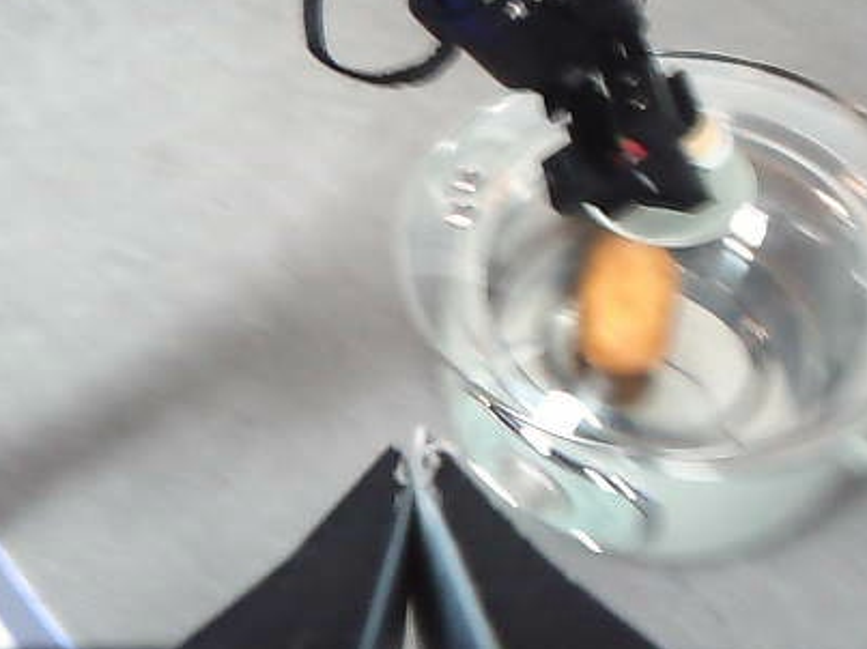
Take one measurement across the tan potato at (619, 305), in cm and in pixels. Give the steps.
Physical size ≈ 5.1 cm
Edges: (579, 298), (672, 315)
Apparent size = √((672 − 579)² + (315 − 298)²) = 95 px
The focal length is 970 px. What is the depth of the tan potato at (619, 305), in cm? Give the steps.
Depth = focal length × physical size ÷ apparent size = 970 × 5.1 ÷ 95 = 52.1 cm
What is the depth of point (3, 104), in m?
0.77
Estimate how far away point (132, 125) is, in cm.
75.3
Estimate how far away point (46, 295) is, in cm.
66.7
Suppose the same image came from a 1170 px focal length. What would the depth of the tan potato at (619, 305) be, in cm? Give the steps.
Depth = focal length × physical size ÷ apparent size = 1170 × 5.1 ÷ 95 = 62.8 cm
